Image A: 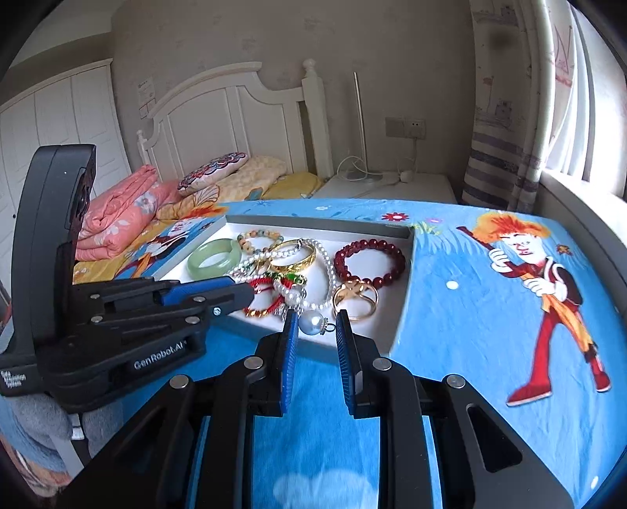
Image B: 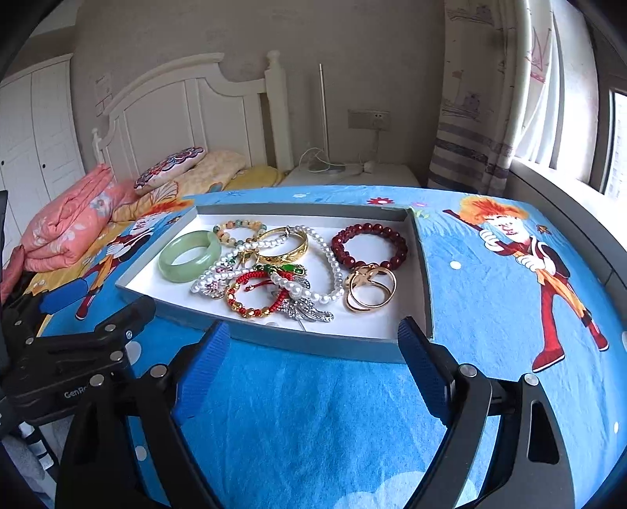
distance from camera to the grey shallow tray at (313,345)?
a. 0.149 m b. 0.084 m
a
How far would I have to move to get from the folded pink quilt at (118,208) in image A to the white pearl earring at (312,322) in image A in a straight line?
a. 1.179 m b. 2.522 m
a
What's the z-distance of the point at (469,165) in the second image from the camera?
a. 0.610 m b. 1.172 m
a
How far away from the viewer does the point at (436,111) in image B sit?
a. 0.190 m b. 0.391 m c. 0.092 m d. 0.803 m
d
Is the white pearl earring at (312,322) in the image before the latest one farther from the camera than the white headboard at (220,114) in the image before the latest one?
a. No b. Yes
a
